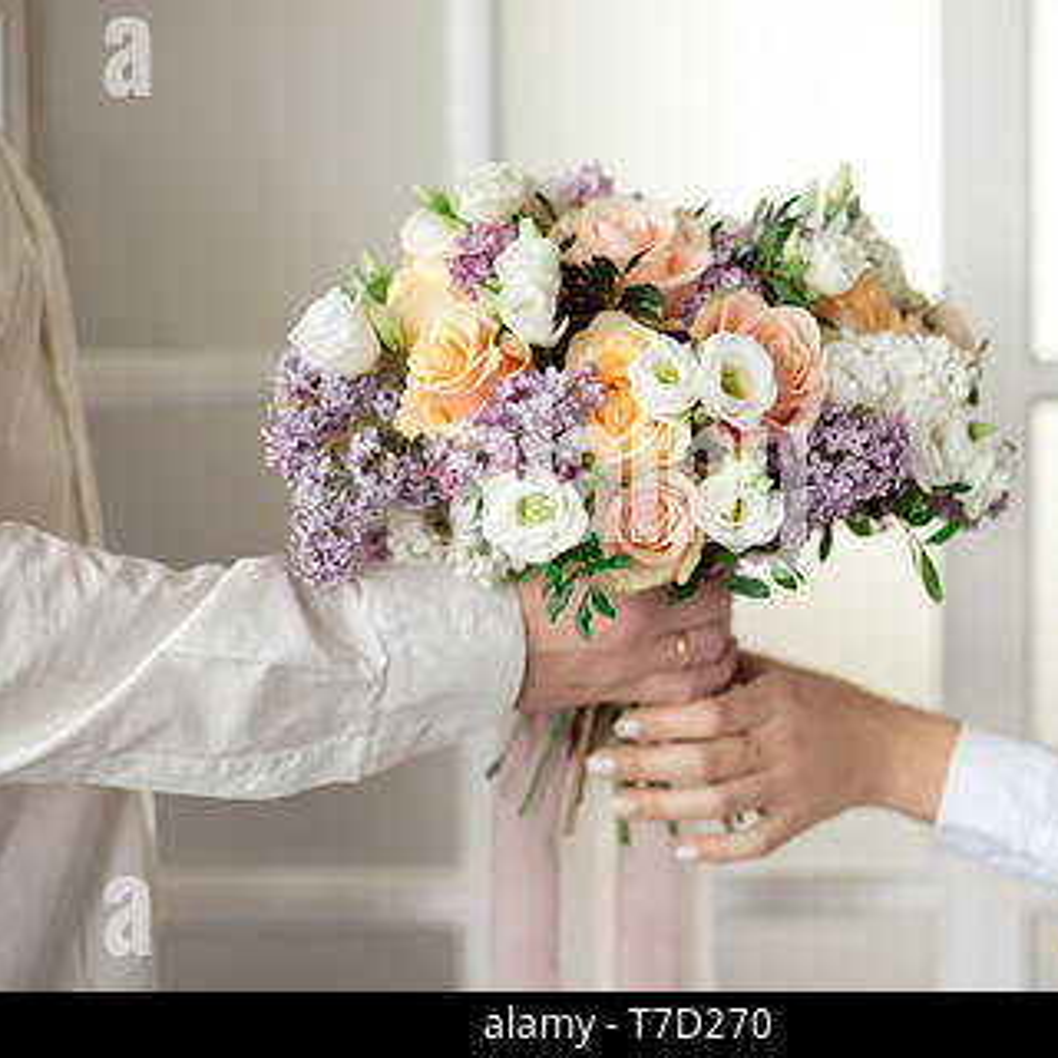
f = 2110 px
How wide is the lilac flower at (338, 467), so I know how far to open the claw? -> 65 mm
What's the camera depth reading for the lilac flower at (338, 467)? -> 993 mm
